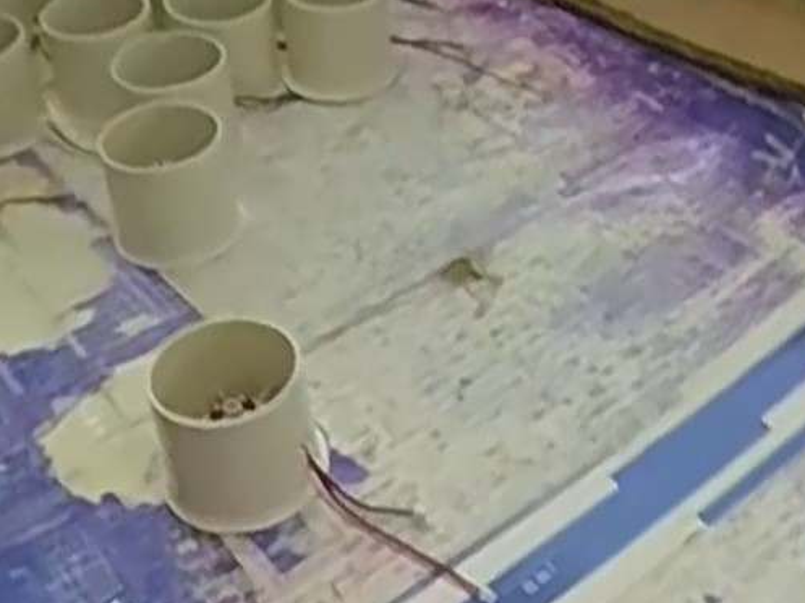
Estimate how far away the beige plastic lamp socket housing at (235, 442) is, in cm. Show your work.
Edge pixels: (235, 318), (235, 533)
Physical span ≈ 7.2 cm
Apparent span = 533 - 318 = 215 px
Focal length ≈ 1290 px
Depth = focal length × physical span / apparent span = 1290 × 7.2 / 215 = 43.2 cm
